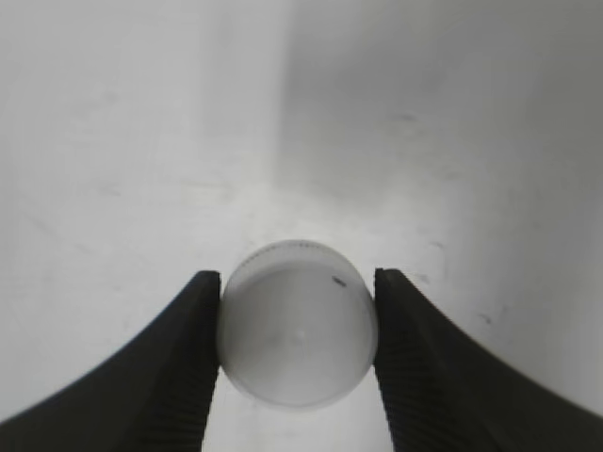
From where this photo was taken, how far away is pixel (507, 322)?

18 centimeters

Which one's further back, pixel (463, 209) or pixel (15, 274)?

pixel (15, 274)

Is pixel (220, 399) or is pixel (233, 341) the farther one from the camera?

pixel (220, 399)

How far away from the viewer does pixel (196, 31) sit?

16 centimeters

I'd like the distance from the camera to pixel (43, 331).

22 centimeters

